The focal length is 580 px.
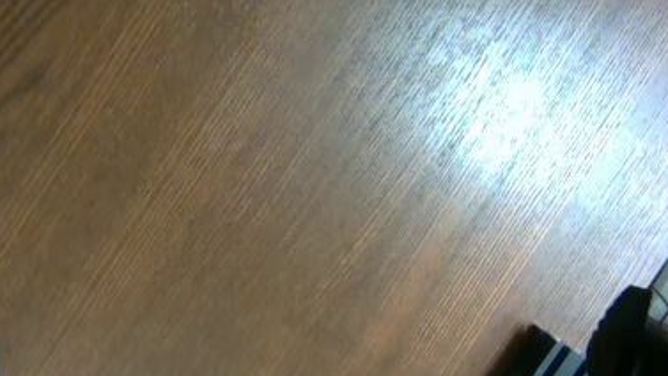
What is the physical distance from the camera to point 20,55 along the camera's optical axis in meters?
0.24

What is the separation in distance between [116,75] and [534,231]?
254 mm

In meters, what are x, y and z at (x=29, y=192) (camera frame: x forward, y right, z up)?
(0.257, -0.144, -0.002)

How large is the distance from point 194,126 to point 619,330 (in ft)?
0.72

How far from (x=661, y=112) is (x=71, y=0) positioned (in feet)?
1.11

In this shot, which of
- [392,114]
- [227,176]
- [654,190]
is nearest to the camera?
[227,176]

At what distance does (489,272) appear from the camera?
0.36 m

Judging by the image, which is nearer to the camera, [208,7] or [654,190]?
[208,7]

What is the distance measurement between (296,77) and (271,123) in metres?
0.03

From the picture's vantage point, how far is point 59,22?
242mm

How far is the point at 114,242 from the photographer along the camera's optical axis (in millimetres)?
277

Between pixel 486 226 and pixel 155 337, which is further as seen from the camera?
pixel 486 226

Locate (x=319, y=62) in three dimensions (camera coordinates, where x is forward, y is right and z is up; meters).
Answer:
(0.288, -0.008, 0.063)

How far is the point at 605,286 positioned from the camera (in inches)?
15.31

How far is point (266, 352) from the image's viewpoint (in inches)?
12.68

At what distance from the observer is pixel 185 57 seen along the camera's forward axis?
0.27 metres

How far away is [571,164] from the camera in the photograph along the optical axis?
1.167 ft

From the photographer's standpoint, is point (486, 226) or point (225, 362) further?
point (486, 226)

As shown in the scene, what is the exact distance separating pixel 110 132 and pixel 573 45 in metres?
0.26

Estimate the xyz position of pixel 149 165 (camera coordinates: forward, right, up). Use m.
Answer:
(0.273, -0.090, 0.011)

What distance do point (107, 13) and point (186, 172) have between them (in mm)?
85

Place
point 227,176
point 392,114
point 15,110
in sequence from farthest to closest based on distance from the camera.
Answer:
point 392,114
point 227,176
point 15,110

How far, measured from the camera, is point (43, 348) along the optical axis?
280 mm
